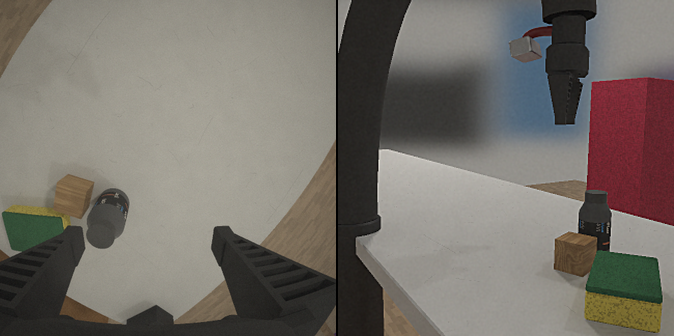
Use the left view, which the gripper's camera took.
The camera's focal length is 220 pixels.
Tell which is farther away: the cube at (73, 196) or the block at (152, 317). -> The block.
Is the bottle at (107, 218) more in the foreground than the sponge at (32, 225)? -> Yes.
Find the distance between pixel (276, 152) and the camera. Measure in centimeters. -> 29.7 centimeters.
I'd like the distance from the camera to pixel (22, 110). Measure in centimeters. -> 25.2 centimeters.
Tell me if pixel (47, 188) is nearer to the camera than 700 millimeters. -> Yes.
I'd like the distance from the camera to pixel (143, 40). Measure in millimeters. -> 247 millimeters.
